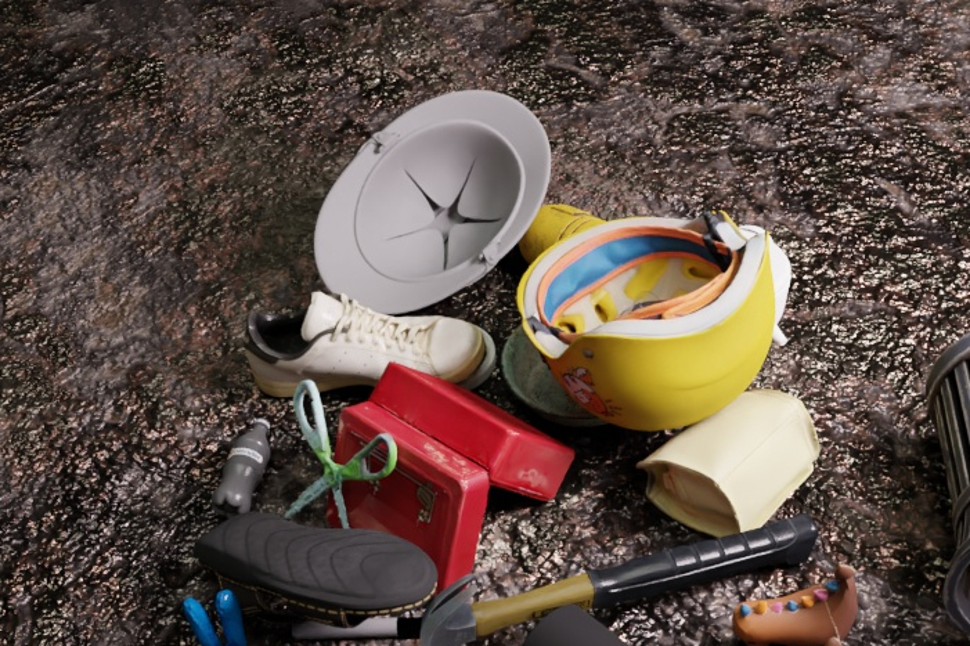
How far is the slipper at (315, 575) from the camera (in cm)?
104.9
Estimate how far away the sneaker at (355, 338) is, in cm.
121.7
